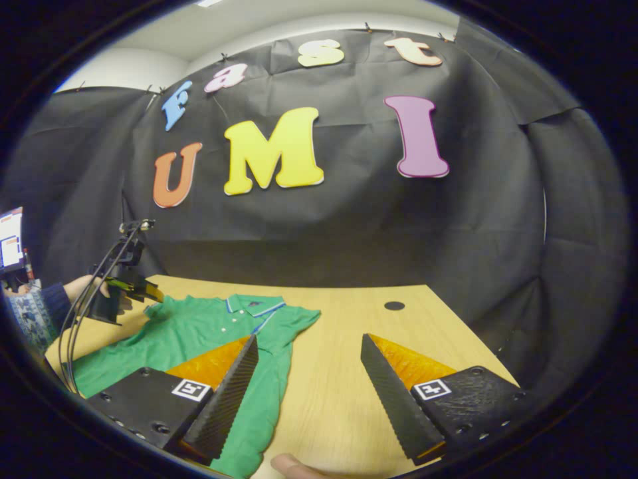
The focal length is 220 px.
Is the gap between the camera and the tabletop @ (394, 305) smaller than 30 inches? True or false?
True
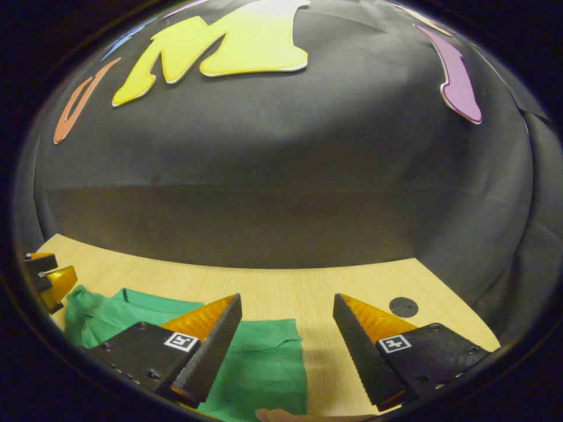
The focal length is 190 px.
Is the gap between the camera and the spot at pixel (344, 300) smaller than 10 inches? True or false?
True
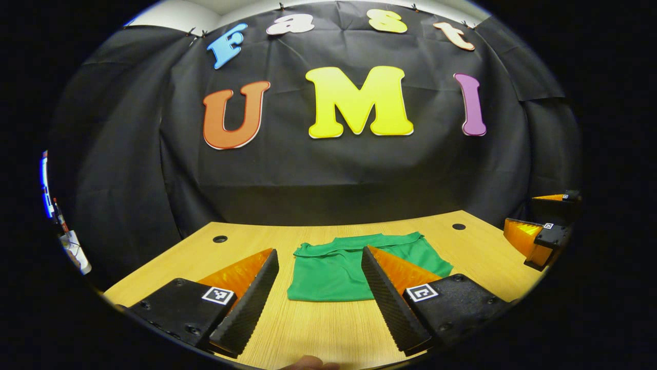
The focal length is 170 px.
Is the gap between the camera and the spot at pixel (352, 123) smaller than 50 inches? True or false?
True
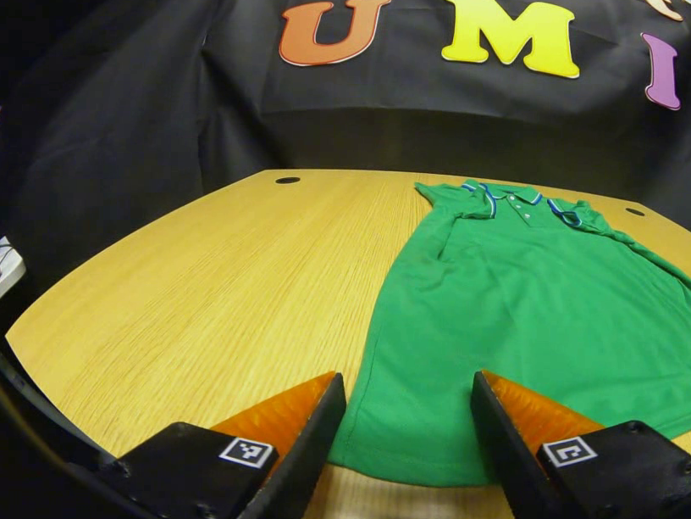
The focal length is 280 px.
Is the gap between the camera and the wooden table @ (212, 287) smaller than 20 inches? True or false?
True
